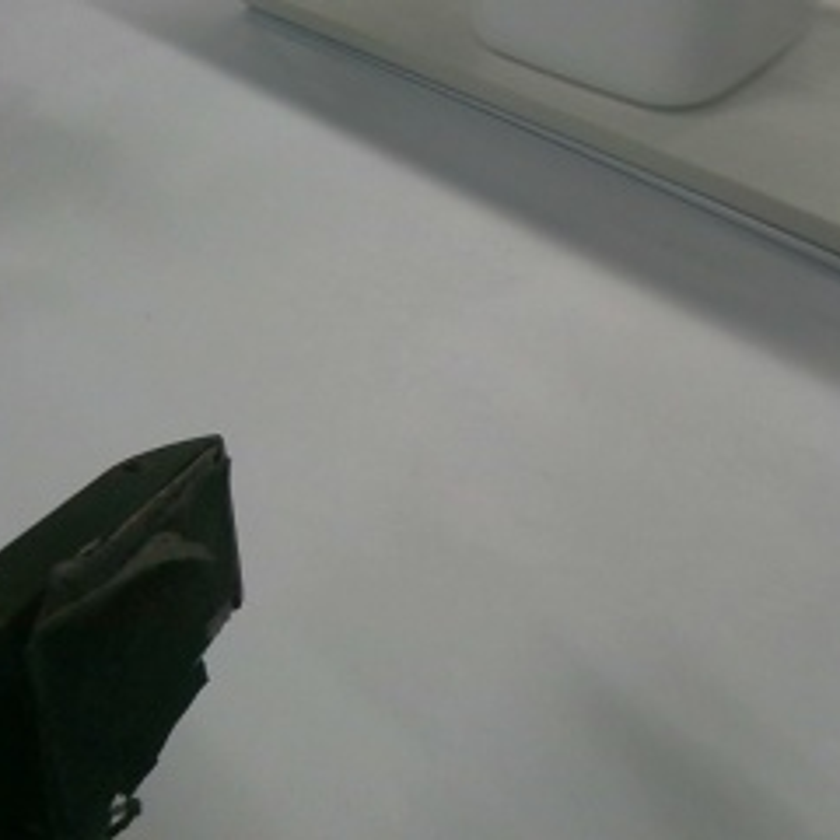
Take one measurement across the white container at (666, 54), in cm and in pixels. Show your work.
Physical span ~ 10.4 cm
Opposite edges: (505, 54), (778, 54)
Span in pixels = 778 - 505 = 273 px
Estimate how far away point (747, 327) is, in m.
0.22
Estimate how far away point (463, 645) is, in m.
0.17
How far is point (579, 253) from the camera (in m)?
0.25
